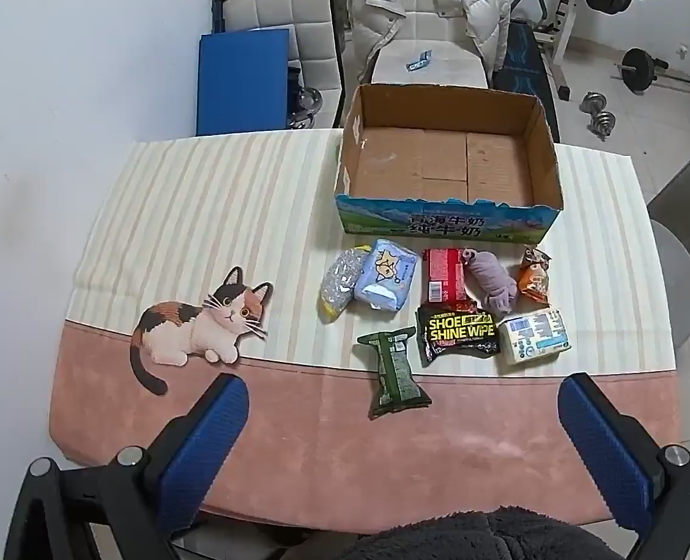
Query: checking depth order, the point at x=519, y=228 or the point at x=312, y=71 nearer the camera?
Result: the point at x=519, y=228
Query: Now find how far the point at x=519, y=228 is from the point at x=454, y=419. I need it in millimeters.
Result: 270 mm
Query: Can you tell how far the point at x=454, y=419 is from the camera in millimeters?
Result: 439 mm
